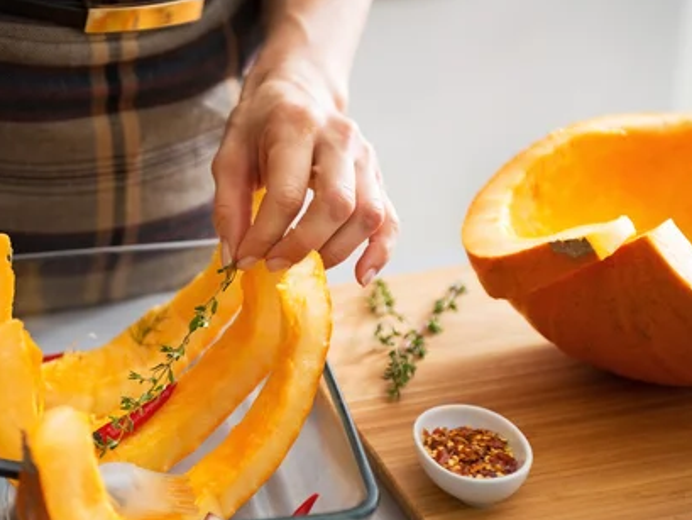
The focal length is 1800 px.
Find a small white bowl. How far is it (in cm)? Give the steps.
Position in the image: (467, 483)
Opposite edges: (420, 415), (521, 485)
Span in pixels = √((521 - 420)² + (485 - 415)²) = 123 px
True span ≈ 6.8 cm
Depth = focal length · true span / span in pixels = 1800 · 6.8 / 123 = 99.5 cm
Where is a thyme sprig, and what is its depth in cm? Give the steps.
Position in the image: (171, 358)
Opposite edges: (102, 449), (236, 266)
Span in pixels = √((236 - 102)² + (449 - 266)²) = 227 px
True span ≈ 12.9 cm
Depth = focal length · true span / span in pixels = 1800 · 12.9 / 227 = 102.3 cm
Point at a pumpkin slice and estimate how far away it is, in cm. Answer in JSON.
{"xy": [214, 470], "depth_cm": 98.3}
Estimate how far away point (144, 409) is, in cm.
101.7
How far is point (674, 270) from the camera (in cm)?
102.2
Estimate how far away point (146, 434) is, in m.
1.006
